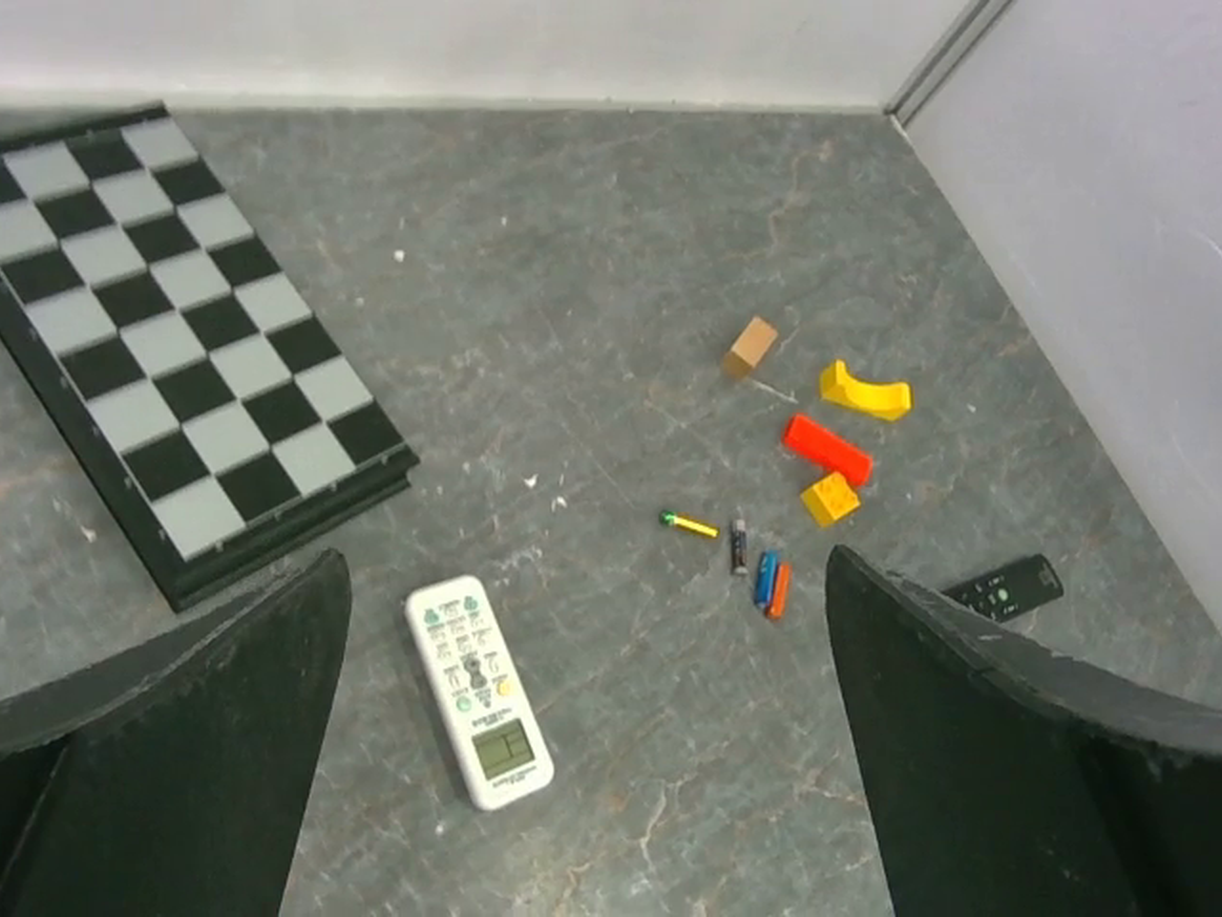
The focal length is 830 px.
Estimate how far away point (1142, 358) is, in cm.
80.9
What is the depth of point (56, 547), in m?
0.451
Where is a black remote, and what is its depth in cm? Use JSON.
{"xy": [1012, 591], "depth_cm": 67.1}
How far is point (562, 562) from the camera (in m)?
0.555
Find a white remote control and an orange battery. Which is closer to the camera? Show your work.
White remote control: pixel (501, 749), depth ≈ 46.9 cm
Orange battery: pixel (781, 577), depth ≈ 60.3 cm
Comparison: 46.9 < 60.3
Closer to the camera: white remote control
